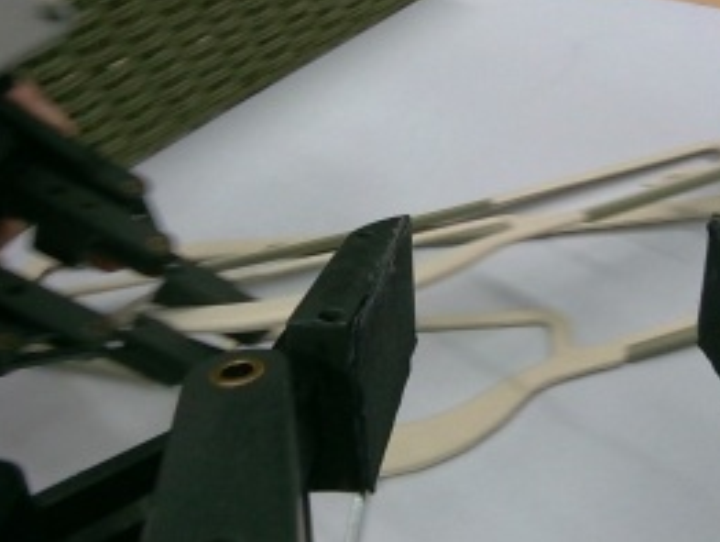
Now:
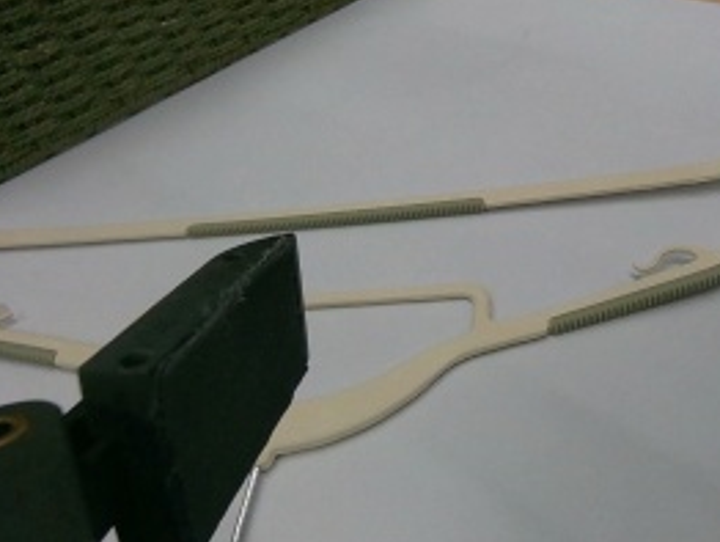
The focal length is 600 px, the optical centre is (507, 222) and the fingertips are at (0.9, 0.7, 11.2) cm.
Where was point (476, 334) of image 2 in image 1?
[556, 360]
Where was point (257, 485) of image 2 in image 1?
[364, 504]
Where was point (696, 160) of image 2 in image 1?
out of view
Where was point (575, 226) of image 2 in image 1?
[643, 253]
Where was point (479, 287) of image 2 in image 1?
[556, 313]
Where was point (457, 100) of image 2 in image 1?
[514, 118]
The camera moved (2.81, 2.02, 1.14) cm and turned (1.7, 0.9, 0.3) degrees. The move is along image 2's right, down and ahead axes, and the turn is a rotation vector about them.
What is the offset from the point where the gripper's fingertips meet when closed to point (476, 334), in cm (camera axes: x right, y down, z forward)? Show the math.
Match in image 1: (556, 360)
Lens distortion: small
With the camera's turn undone = (556, 360) rotated by (-1.7, -0.9, -0.3) degrees = (548, 378)
Shift in x = 548 - 476 = 72 px
Pixels from centre = 548 - 507 = 41 px
Depth = (focal length × move right - pixels from centre × move ahead) / shift = (600 × 2.81 - 41 × 1.14) / 72 = (1686 - 46.74) / 72 = 1639.26 / 72 = 22.8 cm
Right of the camera = (x - centre x) × depth / focal length = (476 - 507) × 22.8 / 600 = -1.2 cm
Down from the camera = (y - centre y) × depth / focal length = (334 - 222) × 22.8 / 600 = 4.3 cm
Offset = (right, down, depth) - fingertips = (-1.2, 4.3, 22.8) - (0.9, 0.7, 11.2) = (-2.1, 3.6, 11.6) cm
Would the fingertips close on that exact spot? no
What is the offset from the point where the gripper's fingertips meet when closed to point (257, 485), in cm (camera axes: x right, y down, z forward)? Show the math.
Match in image 1: (364, 504)
Lens distortion: small
With the camera's turn undone = (364, 504) rotated by (-1.7, -0.9, -0.3) degrees = (353, 528)
Shift in x = 353 - 257 = 96 px
Pixels from centre = 353 - 507 = -154 px
Depth = (focal length × move right - pixels from centre × move ahead) / shift = (600 × 2.81 - (-154) × 1.14) / 96 = (1686 - (-175.56)) / 96 = 1861.56 / 96 = 19.4 cm
Right of the camera = (x - centre x) × depth / focal length = (257 - 507) × 19.4 / 600 = -8.1 cm
Down from the camera = (y - centre y) × depth / focal length = (485 - 222) × 19.4 / 600 = 8.5 cm
Offset = (right, down, depth) - fingertips = (-8.1, 8.5, 19.4) - (0.9, 0.7, 11.2) = (-9.0, 7.8, 8.2) cm
Would the fingertips close on that exact spot? no
